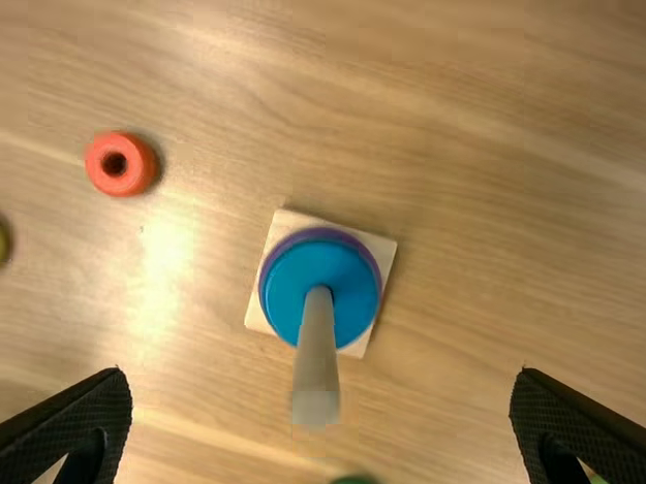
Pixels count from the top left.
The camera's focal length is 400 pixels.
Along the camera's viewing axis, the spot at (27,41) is 26.5 cm out.
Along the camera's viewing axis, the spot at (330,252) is 22.6 cm out.
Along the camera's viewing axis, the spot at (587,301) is 29.1 cm out.
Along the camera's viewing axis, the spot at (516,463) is 30.2 cm out.
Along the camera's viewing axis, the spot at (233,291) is 28.5 cm out.
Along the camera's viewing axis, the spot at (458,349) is 29.2 cm out.
